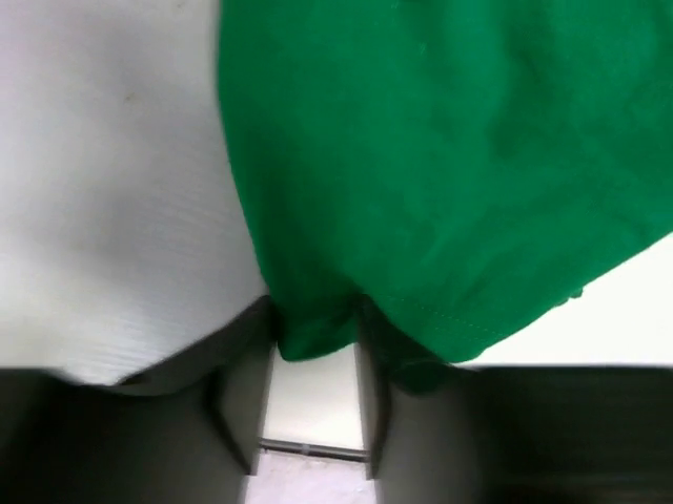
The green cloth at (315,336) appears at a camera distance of 155 millimetres.
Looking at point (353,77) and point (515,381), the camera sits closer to point (515,381).
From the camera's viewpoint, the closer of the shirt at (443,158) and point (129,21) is point (129,21).
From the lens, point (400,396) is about 84 millimetres away.
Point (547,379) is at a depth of 34 millimetres.
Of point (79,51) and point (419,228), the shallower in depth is point (79,51).
